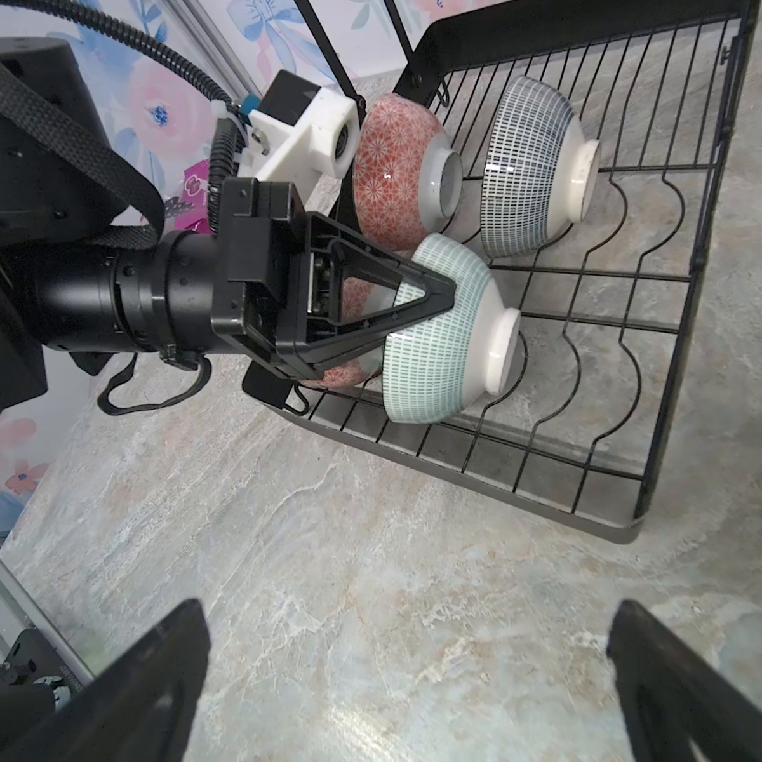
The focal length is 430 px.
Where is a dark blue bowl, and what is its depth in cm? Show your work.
Location: (536, 164)
Endpoints: (485, 164), (595, 179)
Apparent size = √((595 - 485)² + (179 - 164)²) = 111 px
Actual size ≈ 7.6 cm
Distance = focal length · actual size / apparent size = 430 · 7.6 / 111 = 29.4 cm
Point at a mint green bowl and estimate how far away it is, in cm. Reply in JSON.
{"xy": [444, 343], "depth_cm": 22.8}
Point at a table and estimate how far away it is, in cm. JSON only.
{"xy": [358, 528], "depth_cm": 33.1}
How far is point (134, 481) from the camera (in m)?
0.462
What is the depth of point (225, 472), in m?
0.412
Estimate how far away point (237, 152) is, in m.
0.224
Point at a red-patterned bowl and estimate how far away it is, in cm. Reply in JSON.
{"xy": [397, 171], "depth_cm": 32.1}
